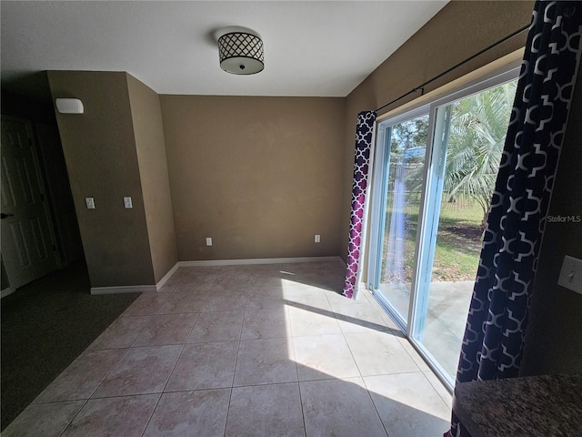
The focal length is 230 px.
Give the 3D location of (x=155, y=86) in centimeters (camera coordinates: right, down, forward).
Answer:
(-166, -162, 285)

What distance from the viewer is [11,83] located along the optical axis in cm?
255

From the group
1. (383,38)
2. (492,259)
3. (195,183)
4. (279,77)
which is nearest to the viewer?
(492,259)

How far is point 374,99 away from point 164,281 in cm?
341

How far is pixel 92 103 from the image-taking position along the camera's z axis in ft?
7.98

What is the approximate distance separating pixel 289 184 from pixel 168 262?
2086 millimetres

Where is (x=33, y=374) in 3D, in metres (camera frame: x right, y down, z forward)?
(-1.94, 1.17, 1.74)

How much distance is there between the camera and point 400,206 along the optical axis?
230cm

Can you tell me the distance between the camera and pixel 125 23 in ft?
5.22

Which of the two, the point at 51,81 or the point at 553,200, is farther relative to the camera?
the point at 51,81

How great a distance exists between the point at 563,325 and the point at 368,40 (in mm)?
2094

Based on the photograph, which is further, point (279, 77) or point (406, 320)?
point (279, 77)

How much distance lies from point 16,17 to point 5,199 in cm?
252

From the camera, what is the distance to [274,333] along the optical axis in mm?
2168

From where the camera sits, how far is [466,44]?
1313 millimetres

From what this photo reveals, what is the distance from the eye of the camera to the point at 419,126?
195 cm

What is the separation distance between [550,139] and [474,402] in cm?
93

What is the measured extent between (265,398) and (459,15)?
2.65 meters

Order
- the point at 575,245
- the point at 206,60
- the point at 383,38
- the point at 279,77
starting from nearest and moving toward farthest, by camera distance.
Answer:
the point at 575,245 → the point at 383,38 → the point at 206,60 → the point at 279,77

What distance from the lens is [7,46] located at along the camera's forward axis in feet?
5.98

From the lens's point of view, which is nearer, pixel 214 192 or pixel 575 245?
pixel 575 245

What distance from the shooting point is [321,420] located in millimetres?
1421

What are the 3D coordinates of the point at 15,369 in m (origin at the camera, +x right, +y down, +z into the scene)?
(-2.12, 1.16, 1.78)
